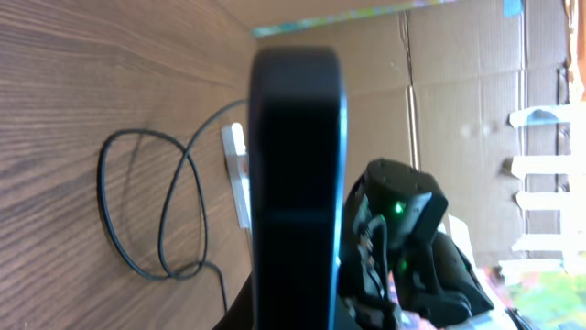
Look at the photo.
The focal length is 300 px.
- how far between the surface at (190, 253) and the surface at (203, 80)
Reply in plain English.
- 289 mm
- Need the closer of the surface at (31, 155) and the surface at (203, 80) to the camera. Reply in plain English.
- The surface at (31, 155) is in front.
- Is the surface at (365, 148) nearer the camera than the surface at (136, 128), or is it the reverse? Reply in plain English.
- The surface at (136, 128) is closer to the camera.
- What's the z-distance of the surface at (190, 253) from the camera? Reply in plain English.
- Estimated at 405 mm.
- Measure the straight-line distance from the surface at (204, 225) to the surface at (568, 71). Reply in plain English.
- Approximately 1014 mm.
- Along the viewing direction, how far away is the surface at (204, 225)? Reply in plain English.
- The camera is 451 mm from the surface at (204, 225).
